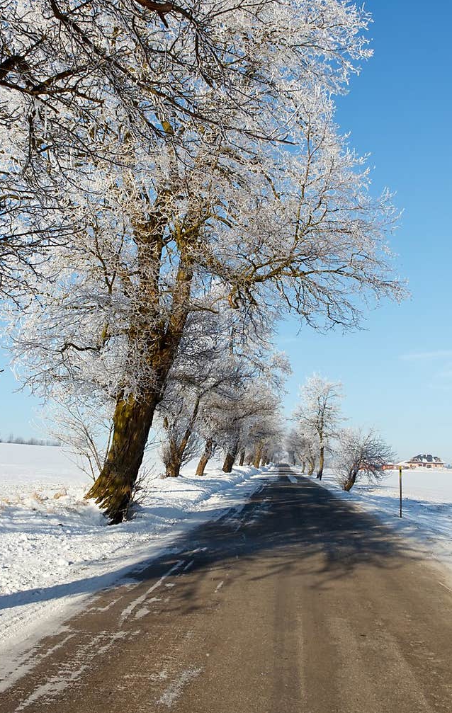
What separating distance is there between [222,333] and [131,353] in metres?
3.42

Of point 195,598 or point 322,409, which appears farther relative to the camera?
point 322,409

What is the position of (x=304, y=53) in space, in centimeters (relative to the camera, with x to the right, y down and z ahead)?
(121, -468, 862)

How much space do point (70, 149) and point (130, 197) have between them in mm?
5911

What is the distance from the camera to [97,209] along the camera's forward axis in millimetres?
10558

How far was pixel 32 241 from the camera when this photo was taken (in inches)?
212

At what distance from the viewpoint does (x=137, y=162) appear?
726cm

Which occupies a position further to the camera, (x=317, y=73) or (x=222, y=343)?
(x=222, y=343)

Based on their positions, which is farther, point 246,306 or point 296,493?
point 296,493

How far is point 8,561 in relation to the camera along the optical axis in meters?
7.43

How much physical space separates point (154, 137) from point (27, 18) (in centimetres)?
429

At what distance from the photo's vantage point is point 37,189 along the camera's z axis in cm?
515

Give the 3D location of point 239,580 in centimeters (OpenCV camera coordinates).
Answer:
(18, 286, 703)

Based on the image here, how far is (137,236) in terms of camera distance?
1221 cm

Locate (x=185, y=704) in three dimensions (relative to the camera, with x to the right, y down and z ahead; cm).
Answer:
(-25, 222, 352)

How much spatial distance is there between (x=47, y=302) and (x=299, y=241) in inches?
212

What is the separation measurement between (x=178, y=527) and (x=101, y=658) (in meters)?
8.10

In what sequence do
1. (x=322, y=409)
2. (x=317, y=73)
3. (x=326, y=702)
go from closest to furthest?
1. (x=326, y=702)
2. (x=317, y=73)
3. (x=322, y=409)

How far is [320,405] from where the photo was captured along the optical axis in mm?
63171

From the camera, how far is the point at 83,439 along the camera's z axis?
1604 cm

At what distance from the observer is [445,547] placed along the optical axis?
10328 mm

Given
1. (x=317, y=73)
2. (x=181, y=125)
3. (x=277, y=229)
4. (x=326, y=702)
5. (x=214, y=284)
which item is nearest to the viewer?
(x=326, y=702)

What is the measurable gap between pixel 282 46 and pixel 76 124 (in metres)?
3.66
